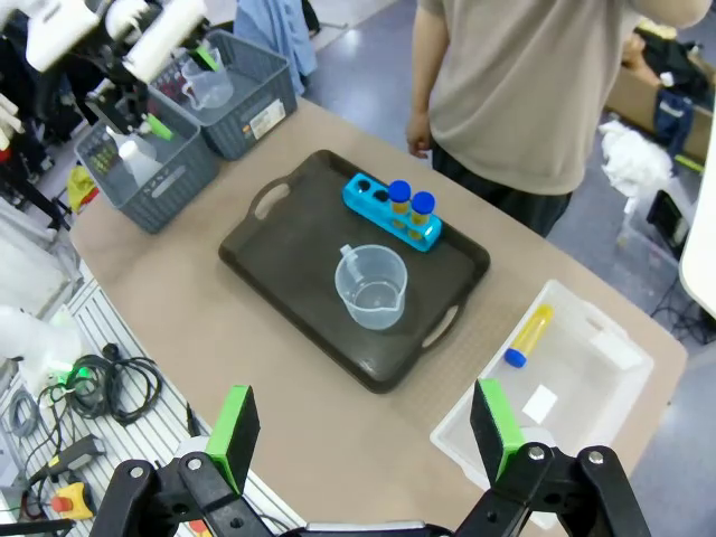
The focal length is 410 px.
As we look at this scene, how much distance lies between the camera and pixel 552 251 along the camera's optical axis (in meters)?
0.643

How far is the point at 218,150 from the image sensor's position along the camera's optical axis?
0.775 m

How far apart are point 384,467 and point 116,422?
61.1 cm

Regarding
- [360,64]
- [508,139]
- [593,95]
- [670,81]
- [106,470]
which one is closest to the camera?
[593,95]

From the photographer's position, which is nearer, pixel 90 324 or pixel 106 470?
pixel 106 470

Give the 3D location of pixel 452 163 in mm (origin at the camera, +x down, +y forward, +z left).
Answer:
(-238, 822, -198)

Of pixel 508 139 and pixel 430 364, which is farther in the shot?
pixel 508 139

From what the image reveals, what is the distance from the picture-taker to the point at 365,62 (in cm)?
221.9

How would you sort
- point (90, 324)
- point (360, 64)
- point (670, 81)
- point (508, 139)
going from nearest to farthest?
point (508, 139)
point (90, 324)
point (670, 81)
point (360, 64)

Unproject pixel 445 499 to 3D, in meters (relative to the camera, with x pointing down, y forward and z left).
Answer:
(0.322, 0.515, -0.125)

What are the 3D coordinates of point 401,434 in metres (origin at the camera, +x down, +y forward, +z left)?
(0.232, 0.562, -0.062)

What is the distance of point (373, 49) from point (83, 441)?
246.8 cm

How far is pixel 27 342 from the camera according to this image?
25.64 inches

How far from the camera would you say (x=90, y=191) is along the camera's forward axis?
1.657m

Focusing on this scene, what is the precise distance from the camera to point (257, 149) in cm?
80.9

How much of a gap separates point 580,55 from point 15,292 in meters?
2.309

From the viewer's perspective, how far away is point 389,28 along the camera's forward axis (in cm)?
234.9

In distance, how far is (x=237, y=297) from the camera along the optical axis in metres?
0.680

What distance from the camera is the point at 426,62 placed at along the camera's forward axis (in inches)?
29.65

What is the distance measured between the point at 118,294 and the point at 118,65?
56.0cm

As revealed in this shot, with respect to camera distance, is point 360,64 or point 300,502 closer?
point 300,502

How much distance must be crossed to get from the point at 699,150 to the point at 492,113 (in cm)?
194.3

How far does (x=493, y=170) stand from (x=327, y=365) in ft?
1.543
